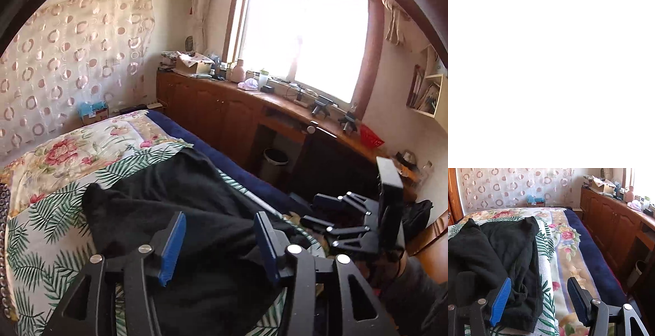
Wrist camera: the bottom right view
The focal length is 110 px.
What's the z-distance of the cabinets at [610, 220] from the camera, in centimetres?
~127.0 centimetres.
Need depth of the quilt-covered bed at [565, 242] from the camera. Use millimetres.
~817 millimetres.
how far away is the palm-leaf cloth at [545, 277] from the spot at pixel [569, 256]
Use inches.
~19.6 inches.
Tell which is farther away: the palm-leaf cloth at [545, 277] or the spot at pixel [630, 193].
The spot at pixel [630, 193].
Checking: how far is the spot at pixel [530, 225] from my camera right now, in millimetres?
~327 millimetres.
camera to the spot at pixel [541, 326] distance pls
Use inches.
~5.7 inches.
